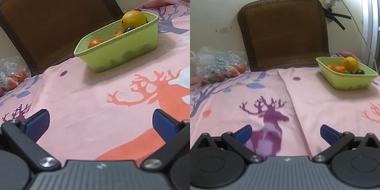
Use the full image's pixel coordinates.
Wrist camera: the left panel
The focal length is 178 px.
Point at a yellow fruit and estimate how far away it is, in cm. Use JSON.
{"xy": [133, 18], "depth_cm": 36.8}
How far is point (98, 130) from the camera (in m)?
0.20
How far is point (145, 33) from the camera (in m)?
0.29
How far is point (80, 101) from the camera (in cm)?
26.9
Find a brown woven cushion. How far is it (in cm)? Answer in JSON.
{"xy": [56, 7], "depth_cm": 54.1}
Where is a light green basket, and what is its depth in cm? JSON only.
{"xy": [128, 54], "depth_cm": 30.6}
